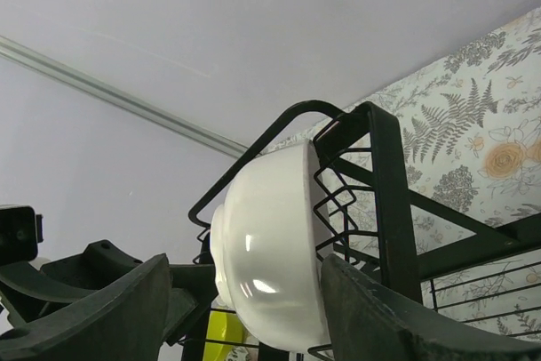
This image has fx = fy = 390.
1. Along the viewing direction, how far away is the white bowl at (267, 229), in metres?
roughly 0.154m
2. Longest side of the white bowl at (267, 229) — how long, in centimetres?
roughly 8.5cm
